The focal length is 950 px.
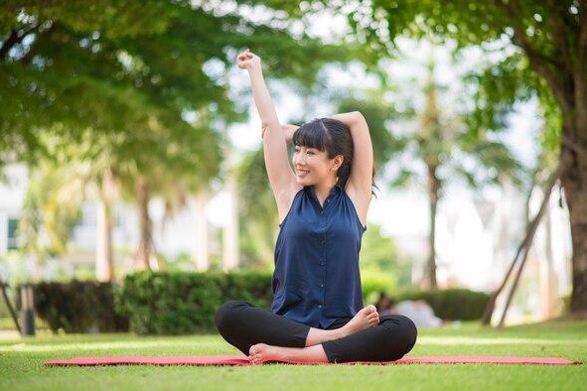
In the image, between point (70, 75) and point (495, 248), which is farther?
point (495, 248)

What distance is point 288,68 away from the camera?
17.6 m

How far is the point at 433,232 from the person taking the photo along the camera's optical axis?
87.7ft

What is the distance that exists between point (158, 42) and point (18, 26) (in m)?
3.97

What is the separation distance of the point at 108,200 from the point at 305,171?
2473cm

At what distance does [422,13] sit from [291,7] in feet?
6.67

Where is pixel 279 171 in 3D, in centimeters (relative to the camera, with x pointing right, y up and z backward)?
(-9, 16, -616)

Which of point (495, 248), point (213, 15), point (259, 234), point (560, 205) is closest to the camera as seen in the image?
point (560, 205)

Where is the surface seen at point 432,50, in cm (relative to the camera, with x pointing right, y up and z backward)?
(427, 447, -2905)

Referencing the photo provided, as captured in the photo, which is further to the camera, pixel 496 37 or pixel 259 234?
pixel 259 234

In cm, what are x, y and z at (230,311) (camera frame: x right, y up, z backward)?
(-38, -70, -575)

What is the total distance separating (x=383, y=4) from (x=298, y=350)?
879cm

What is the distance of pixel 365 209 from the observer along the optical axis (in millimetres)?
6167

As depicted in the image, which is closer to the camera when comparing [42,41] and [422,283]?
[42,41]

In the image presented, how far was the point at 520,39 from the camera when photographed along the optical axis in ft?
43.9

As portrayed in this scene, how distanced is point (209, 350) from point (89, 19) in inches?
206

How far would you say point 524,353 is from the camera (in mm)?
7016

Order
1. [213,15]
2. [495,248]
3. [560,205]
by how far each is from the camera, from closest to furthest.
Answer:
1. [560,205]
2. [213,15]
3. [495,248]

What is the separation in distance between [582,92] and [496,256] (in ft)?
190

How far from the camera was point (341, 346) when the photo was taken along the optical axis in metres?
5.55

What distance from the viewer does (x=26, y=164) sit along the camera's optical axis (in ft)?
74.9

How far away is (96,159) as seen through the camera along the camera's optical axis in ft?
88.7

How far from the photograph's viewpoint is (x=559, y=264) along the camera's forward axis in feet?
159
